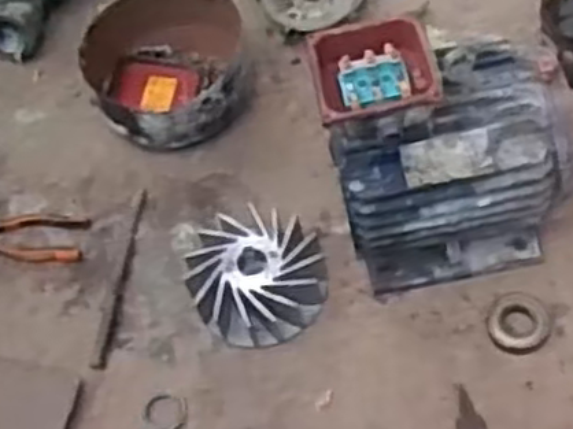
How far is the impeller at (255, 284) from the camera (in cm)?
94.6
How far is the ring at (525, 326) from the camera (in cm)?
90.5
